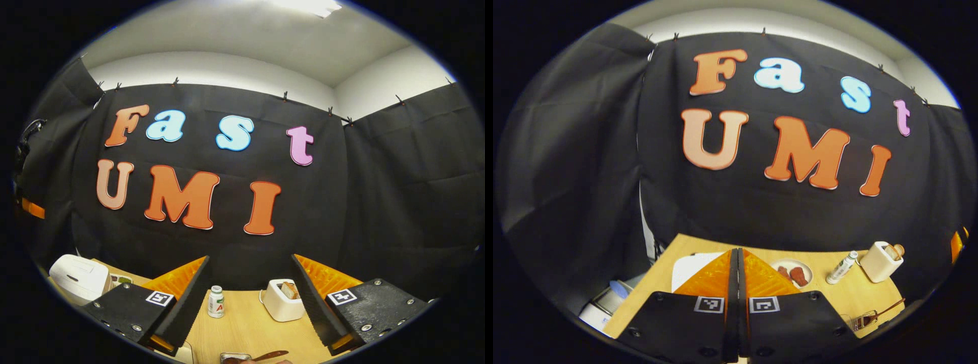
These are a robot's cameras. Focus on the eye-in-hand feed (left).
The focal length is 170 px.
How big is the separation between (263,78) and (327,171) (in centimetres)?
139.7

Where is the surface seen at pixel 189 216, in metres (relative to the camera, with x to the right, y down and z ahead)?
(-0.253, 0.186, 0.729)

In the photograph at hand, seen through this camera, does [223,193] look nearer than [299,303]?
No

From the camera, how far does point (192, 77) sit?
128.4cm

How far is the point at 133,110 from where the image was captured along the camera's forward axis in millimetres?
737

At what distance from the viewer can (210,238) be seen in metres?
0.72

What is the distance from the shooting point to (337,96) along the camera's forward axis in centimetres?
157.2

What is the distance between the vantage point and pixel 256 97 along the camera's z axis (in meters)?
0.89

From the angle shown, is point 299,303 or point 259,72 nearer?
point 299,303

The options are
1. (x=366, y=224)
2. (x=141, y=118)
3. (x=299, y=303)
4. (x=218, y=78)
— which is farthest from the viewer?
(x=218, y=78)

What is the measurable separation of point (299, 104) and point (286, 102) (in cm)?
10.3

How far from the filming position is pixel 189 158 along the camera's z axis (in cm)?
77.1

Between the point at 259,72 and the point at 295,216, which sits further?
the point at 259,72

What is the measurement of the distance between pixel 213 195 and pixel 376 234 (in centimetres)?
85.3

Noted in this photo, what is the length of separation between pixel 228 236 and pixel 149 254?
444 millimetres

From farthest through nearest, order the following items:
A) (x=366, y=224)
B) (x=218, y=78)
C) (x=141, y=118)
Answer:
(x=218, y=78) > (x=141, y=118) > (x=366, y=224)

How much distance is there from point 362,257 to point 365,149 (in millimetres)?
708

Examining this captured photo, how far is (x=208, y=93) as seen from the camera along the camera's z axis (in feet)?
2.76

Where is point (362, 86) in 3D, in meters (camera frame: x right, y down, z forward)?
(1.320, -1.232, 1.123)

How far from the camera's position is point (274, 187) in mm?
809

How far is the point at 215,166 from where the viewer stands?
30.87 inches

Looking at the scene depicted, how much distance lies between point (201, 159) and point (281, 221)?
0.54m

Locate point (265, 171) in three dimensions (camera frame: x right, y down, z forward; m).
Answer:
(0.117, -0.057, 0.816)
